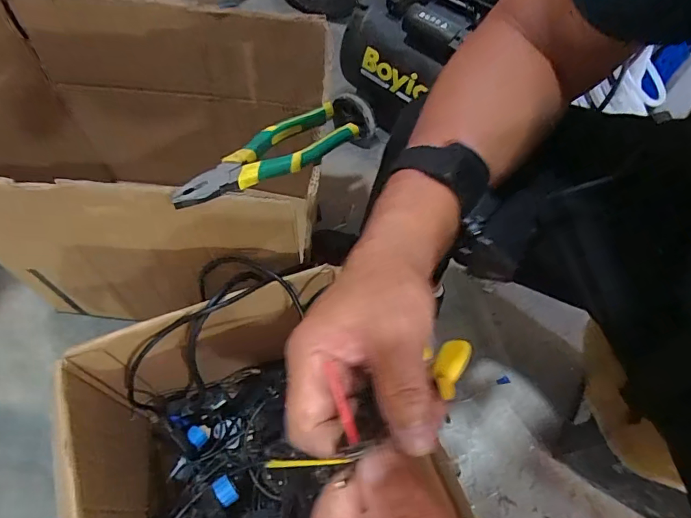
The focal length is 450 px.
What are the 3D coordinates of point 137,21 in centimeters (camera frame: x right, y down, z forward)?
(-28.3, -32.3, 59.6)

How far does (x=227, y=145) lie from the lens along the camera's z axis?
2.644 feet

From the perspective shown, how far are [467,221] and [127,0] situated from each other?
55.4cm

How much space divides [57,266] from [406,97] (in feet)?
2.17

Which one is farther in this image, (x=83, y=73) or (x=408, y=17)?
(x=408, y=17)

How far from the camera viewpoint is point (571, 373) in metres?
0.78

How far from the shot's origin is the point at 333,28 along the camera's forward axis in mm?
1154

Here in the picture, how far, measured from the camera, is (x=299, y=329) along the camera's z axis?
0.23m

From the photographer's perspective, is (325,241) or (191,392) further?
(325,241)

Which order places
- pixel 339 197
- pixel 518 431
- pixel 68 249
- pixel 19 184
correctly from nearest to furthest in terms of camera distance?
pixel 19 184 < pixel 68 249 < pixel 518 431 < pixel 339 197

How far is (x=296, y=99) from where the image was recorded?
2.310ft

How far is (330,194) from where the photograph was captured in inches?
38.02

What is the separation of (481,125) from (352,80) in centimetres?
70.0

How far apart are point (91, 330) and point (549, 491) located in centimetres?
78.0

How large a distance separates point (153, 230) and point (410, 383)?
1.290ft

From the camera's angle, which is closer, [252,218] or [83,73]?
[252,218]

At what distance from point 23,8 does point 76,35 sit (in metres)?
0.07

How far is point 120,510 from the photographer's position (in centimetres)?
46.9

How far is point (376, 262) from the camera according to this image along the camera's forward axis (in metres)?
0.25

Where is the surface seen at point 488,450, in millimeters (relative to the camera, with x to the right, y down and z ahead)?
(222, 300, 713)

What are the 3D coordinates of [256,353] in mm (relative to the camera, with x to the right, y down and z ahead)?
(-129, 136, 643)

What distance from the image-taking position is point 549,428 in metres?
0.73

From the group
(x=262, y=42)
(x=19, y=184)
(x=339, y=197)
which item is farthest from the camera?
(x=339, y=197)
